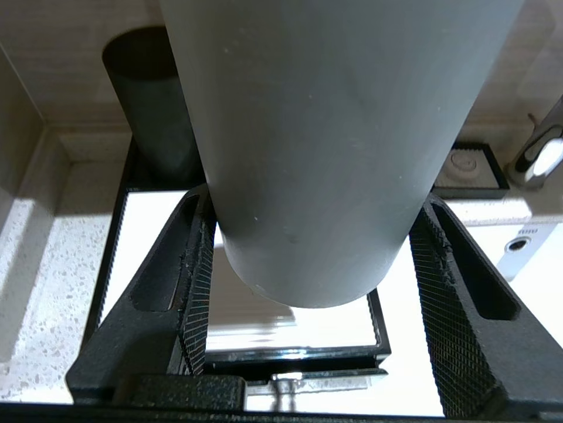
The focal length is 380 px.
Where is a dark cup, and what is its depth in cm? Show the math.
Location: (138, 57)
Endpoints: (130, 31), (173, 188)
Apparent size = √((173 - 130)² + (188 - 31)²) = 163 px
Actual size ≈ 13.2 cm
Depth = focal length × actual size / apparent size = 380 × 13.2 / 163 = 30.8 cm
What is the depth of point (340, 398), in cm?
31.1
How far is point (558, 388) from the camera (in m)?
0.065
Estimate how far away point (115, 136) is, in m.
0.432
